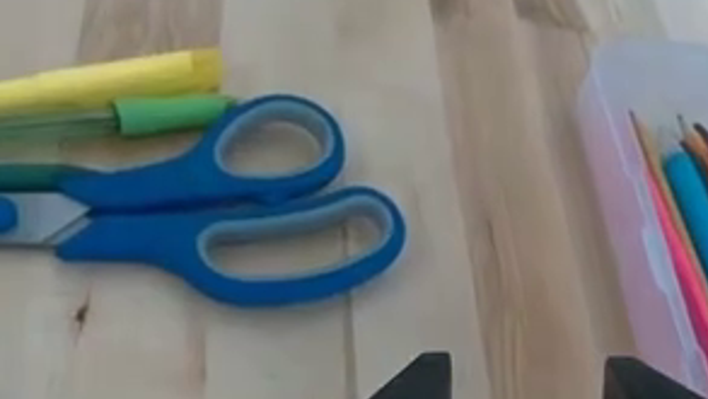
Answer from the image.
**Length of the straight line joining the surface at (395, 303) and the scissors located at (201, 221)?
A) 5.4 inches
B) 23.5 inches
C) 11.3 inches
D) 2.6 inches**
D)

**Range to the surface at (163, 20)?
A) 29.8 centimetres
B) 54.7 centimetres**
A)

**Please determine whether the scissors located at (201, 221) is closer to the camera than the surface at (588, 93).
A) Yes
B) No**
A)

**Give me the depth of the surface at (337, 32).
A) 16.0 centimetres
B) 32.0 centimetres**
B)

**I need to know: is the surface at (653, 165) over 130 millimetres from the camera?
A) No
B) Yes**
B)

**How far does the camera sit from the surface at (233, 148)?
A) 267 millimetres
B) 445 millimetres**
A)

